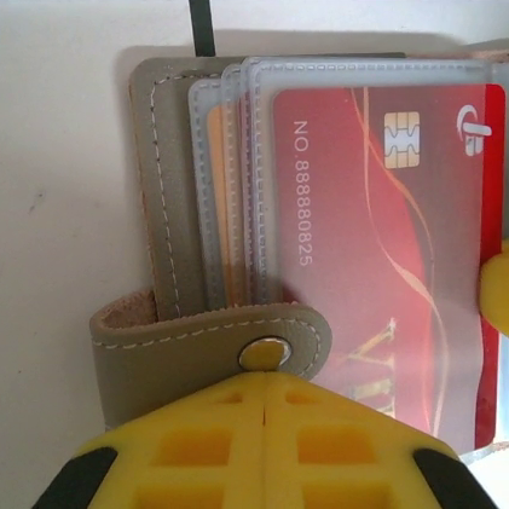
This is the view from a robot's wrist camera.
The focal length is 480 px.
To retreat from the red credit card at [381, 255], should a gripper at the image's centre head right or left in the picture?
Left
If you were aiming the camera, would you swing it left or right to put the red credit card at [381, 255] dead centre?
Right
